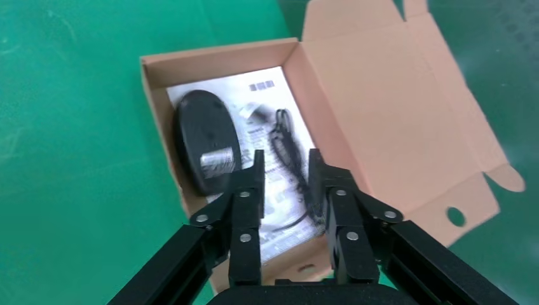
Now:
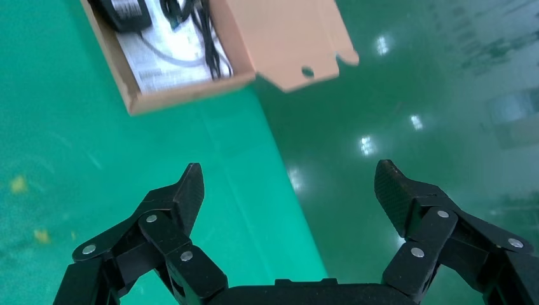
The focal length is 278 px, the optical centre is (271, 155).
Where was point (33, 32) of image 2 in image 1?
[104, 218]
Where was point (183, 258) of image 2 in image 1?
on the gripper
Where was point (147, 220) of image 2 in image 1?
on the gripper
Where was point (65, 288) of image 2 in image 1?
on the gripper
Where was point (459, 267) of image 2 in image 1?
on the gripper
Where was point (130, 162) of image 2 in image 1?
out of view
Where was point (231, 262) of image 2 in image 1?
out of view
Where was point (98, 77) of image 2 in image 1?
hidden
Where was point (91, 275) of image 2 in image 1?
on the gripper
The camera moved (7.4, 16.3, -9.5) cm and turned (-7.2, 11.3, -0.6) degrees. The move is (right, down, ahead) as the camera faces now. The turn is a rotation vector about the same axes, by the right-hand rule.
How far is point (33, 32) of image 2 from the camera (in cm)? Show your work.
Same point in image 1: (104, 218)
Lens distortion: small
With the camera's turn undone = (104, 218) rotated by (7.2, -11.3, 0.6) degrees = (23, 187)
Disparity in y = 187 - 32 = 155 px
Pixels from centre = 187 - 155 = 32 px
Depth = (focal length * move down - pixels from centre * move ahead) / disparity = (278 * 16.3 - 32 * (-9.5)) / 155 = (4531.4 - (-304)) / 155 = 4835.4 / 155 = 31.2 cm
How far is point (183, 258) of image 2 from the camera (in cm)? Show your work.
Same point in image 1: it moves with the camera, so can't triangulate
Depth by eye ≈ 8.1 cm
